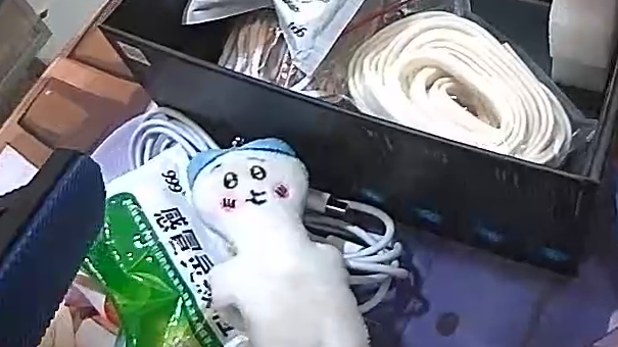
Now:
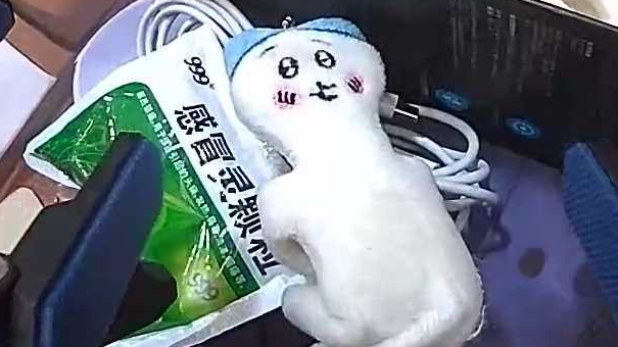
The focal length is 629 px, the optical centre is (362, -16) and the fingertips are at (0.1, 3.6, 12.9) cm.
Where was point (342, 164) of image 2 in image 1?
[266, 250]
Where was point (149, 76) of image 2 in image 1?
[136, 186]
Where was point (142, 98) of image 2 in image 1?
[130, 205]
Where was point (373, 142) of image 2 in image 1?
[291, 233]
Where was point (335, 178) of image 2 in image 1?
[260, 260]
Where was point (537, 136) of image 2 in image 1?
[441, 221]
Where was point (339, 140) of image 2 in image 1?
[266, 233]
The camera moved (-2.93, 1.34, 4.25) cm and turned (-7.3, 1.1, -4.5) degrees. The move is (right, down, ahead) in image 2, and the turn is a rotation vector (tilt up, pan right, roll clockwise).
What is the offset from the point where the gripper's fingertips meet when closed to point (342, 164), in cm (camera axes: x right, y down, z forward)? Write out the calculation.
In image 1: (266, 250)
Lens distortion: too large to triangulate
Depth ≈ 11.8 cm
Right of the camera = (x - centre x) · depth / focal length = (342 - 362) · 11.8 / 629 = -0.4 cm
Down from the camera = (y - centre y) · depth / focal length = (164 - (-16)) · 11.8 / 629 = 3.4 cm
Offset = (right, down, depth) - fingertips = (-0.4, 3.4, 11.8) - (0.1, 3.6, 12.9) = (-0.5, -0.2, -1.1) cm
If I closed now, would that point be between the fingertips? yes
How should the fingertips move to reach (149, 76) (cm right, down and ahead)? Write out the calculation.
In image 1: (136, 186)
Lens distortion: too large to triangulate
Depth ≈ 16.6 cm
Right of the camera ≈ -5.9 cm
Down from the camera ≈ 2.6 cm
Offset = (right, down, depth) - fingertips = (-5.9, 2.6, 16.6) - (0.1, 3.6, 12.9) = (-6.0, -1.0, 3.7) cm
If I closed now, would that point be between the fingertips? no
